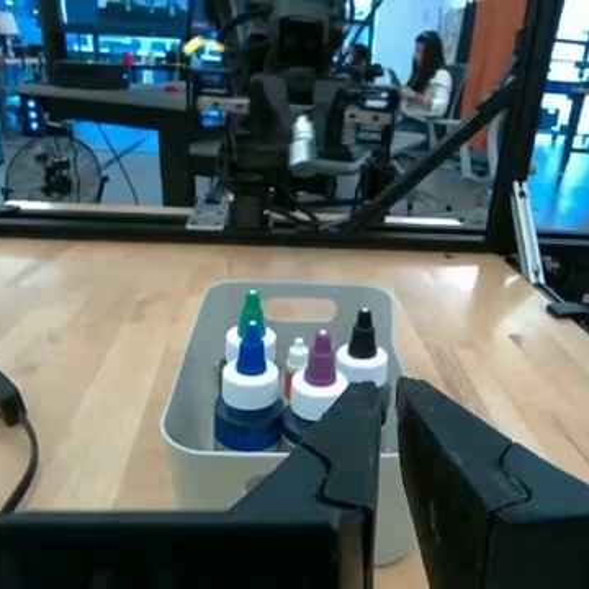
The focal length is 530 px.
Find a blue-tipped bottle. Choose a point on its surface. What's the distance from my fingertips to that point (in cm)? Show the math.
Where the fingertips would meet: at (382, 392), depth ≈ 11.0 cm
Blue-tipped bottle: at (247, 427), depth ≈ 25.5 cm
Ahead = object depth − fingertip depth = 25.5 − 11.0 = 14.5 cm
Right of the fingertips ≈ -5.1 cm
Down from the fingertips ≈ 4.3 cm
Total distance = √(ahead² + right² + down²) = √(14.5² + (-5.1)² + 4.3²) = 16.0 cm
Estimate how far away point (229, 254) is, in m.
0.690
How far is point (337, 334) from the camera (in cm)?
42.4
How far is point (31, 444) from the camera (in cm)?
33.6
